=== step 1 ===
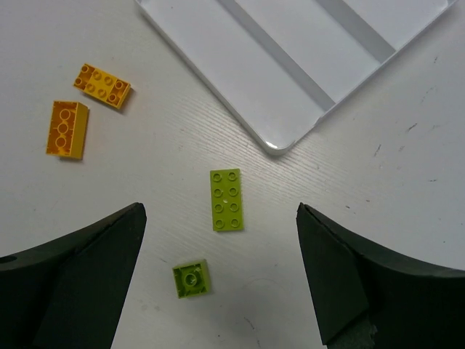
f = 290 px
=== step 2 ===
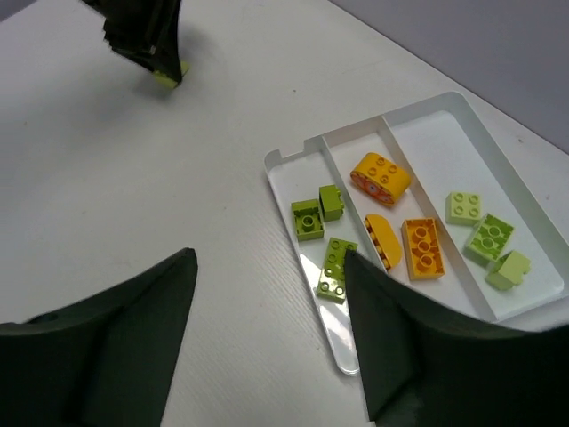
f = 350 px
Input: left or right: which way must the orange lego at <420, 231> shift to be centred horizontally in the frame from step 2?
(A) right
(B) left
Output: (B)
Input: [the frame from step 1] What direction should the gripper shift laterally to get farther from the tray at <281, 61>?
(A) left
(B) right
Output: (A)
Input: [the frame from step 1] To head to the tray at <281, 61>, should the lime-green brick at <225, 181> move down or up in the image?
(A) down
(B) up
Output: (B)
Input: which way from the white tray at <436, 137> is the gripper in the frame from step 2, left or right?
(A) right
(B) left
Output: (B)
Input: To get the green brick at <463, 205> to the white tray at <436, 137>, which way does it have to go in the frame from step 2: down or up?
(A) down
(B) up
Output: (B)
